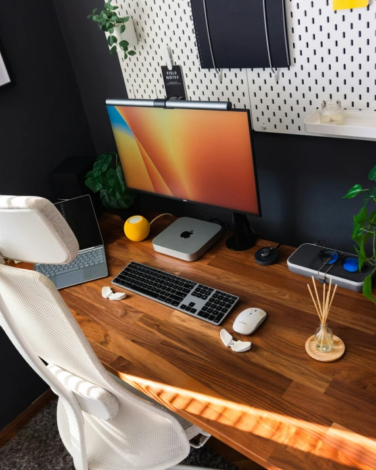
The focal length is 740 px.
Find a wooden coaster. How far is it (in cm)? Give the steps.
Position in the image: (325, 355)
Opposite edges: (305, 349), (344, 351)
Size in pixels = √((344 − 305)² + (351 − 349)²) = 39 px
Physical size ≈ 10.5 cm
Distance = focal length × physical size ÷ size in pixels = 740 × 10.5 ÷ 39 = 199.2 cm
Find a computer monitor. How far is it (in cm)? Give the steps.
Position in the image: (187, 154)
Opposite edges: (111, 126), (256, 179)
Size in pixels = √((256 − 111)² + (179 − 126)²) = 154 px
Physical size ≈ 50.2 cm
Distance = focal length × physical size ÷ size in pixels = 740 × 50.2 ÷ 154 = 241.2 cm
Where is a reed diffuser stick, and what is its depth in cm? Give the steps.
Position in the image: (328, 300)
Opposite edges: (325, 323), (330, 276)
Size in pixels = √((330 − 325)² + (323 − 276)²) = 47 px
Physical size ≈ 12.8 cm
Distance = focal length × physical size ÷ size in pixels = 740 × 12.8 ÷ 47 = 201.5 cm
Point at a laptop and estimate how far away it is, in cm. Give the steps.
Position in the image: (86, 243)
Opposite edges: (74, 284), (86, 195)
Size in pixels = √((86 − 74)² + (284 − 195)²) = 90 px
Physical size ≈ 32.6 cm
Distance = focal length × physical size ÷ size in pixels = 740 × 32.6 ÷ 90 = 268.0 cm
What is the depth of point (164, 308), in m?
2.31
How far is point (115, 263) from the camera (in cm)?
258.3
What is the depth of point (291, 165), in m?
2.40
